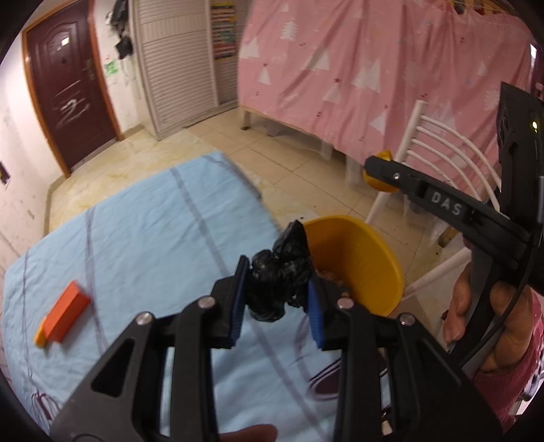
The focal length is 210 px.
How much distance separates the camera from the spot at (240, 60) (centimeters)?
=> 137.7 cm
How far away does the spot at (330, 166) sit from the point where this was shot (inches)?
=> 60.7 in
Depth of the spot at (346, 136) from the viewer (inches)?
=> 47.1 in
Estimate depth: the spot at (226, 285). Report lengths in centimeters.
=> 9.1 cm
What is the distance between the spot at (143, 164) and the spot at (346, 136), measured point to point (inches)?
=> 65.4 in
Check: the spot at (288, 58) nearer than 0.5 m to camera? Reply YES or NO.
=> NO
